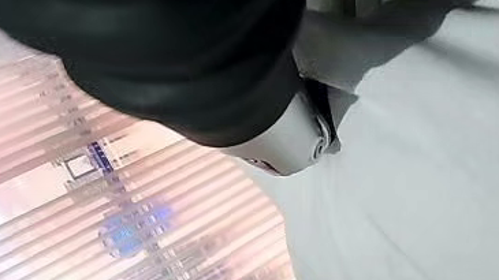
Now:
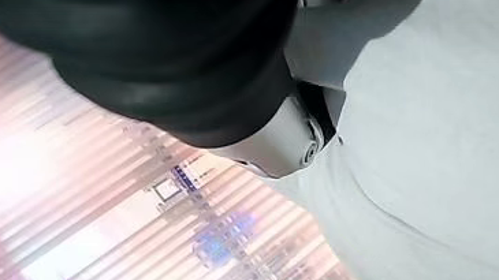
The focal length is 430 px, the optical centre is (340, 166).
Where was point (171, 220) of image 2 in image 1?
[79, 200]
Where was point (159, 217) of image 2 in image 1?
[65, 196]
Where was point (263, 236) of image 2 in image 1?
[181, 231]
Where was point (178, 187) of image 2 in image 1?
[93, 166]
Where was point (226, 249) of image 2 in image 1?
[137, 239]
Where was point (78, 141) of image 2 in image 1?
out of view
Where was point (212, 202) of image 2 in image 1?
[129, 187]
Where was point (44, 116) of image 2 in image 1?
out of view
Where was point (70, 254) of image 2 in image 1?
out of view
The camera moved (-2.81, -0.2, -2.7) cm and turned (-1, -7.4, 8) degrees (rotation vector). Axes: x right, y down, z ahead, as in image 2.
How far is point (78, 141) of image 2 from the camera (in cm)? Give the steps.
Same point in image 1: out of view, so can't triangulate
Depth by eye ≈ 126.5 cm
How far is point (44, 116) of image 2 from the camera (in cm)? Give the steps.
Same point in image 1: out of view, so can't triangulate
Depth by eye ≈ 125.2 cm
